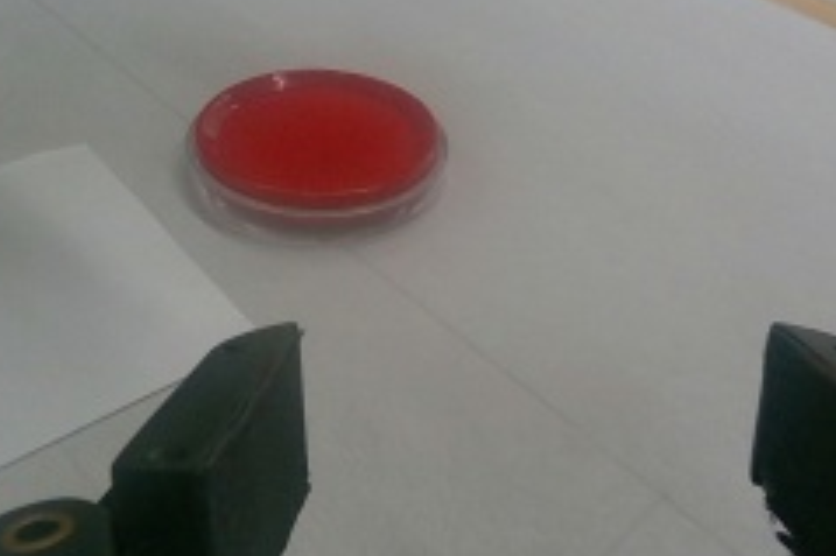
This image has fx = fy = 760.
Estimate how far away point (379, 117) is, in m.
0.25
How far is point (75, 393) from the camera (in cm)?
17.6
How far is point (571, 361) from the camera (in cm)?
20.0
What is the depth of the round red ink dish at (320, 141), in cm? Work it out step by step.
Real size ≈ 7.4 cm
Opposite edges: (194, 153), (442, 153)
Size in pixels = 442 - 194 = 248 px
Distance = focal length * real size / size in pixels = 760 * 7.4 / 248 = 22.7 cm
